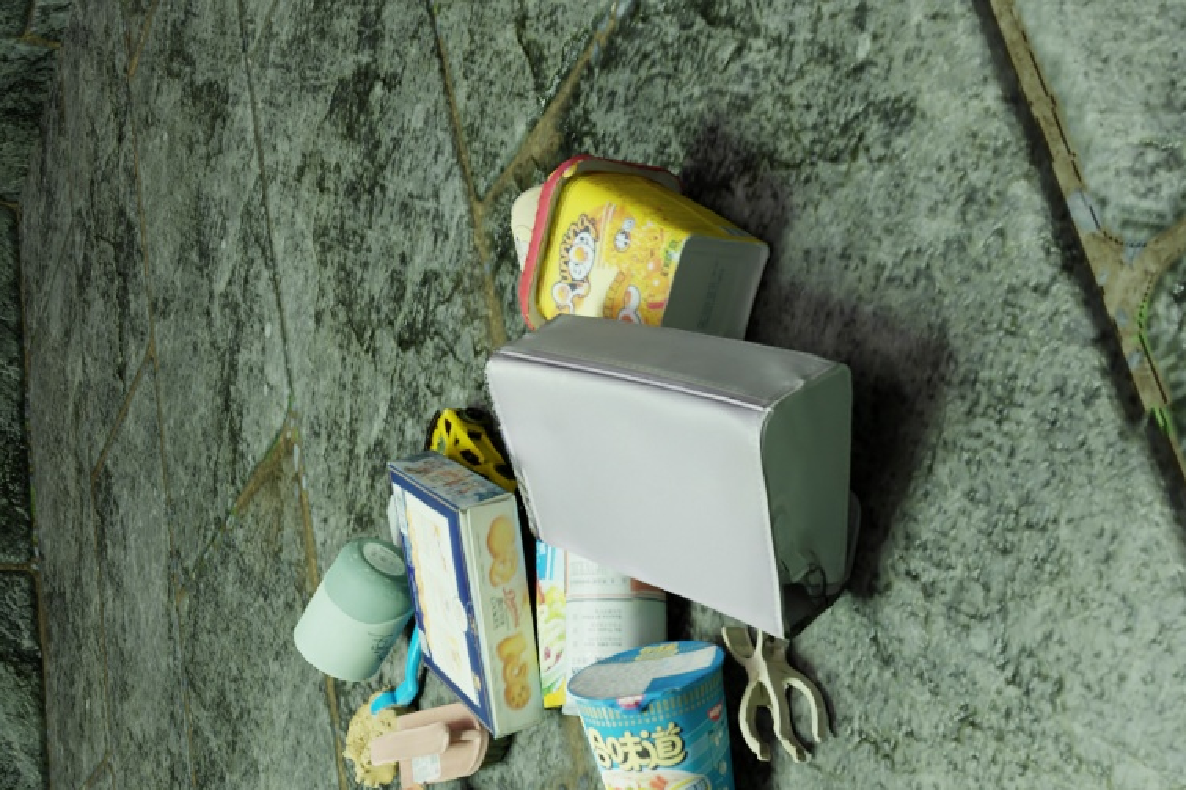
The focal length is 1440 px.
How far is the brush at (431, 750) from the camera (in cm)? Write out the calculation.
Edge pixels: (373, 760), (489, 732)
Actual span across the line of sight ≈ 9.8 cm
Apparent span = √((489 - 373)² + (760 - 732)²) = 119 px
Distance from the camera = focal length × actual span / apparent span = 1440 × 9.8 / 119 = 118.6 cm
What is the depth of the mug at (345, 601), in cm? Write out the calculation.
Edge pixels: (396, 547), (318, 670)
Actual span across the line of sight ≈ 12.9 cm
Apparent span = √((396 - 318)² + (670 - 547)²) = 146 px
Distance from the camera = focal length × actual span / apparent span = 1440 × 12.9 / 146 = 127.2 cm
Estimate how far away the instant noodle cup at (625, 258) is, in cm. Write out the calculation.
Edge pixels: (516, 246), (769, 247)
Actual span across the line of sight ≈ 15.7 cm
Apparent span = √((769 - 516)² + (247 - 246)²) = 253 px
Distance from the camera = focal length × actual span / apparent span = 1440 × 15.7 / 253 = 89.4 cm
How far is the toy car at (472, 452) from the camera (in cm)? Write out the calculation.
Edge pixels: (428, 437), (517, 487)
Actual span across the line of sight ≈ 8.4 cm
Apparent span = √((517 - 428)² + (487 - 437)²) = 102 px
Distance from the camera = focal length × actual span / apparent span = 1440 × 8.4 / 102 = 118.6 cm
